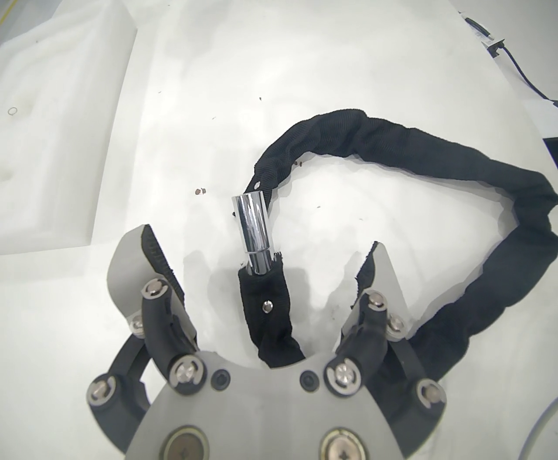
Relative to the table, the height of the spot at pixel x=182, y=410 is 9.1 cm.
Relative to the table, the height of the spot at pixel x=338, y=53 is 0.0 cm.
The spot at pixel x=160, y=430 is 9.4 cm above the table.
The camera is 15.0 cm above the table.
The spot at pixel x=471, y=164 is 1.6 cm above the table.
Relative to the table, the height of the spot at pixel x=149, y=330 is 7.7 cm.
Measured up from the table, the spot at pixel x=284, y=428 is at 9.0 cm.
